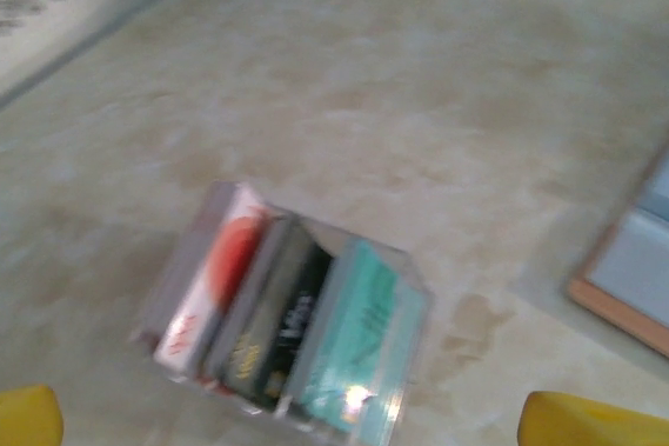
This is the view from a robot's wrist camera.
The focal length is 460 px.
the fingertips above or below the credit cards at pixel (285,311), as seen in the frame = below
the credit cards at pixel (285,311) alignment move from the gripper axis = 2 mm to the left / 58 mm down
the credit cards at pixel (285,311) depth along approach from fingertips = 121 mm
